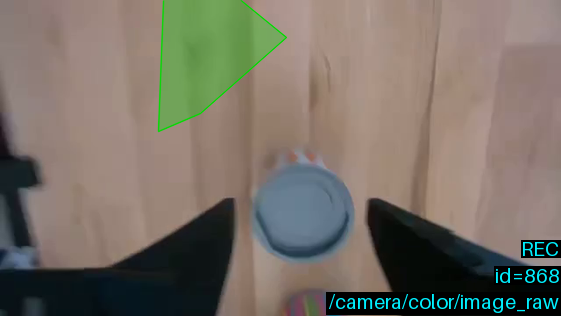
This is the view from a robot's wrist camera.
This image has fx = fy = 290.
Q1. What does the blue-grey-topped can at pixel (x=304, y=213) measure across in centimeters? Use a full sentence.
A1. Measured across, the blue-grey-topped can at pixel (x=304, y=213) comes to 6.3 centimeters.

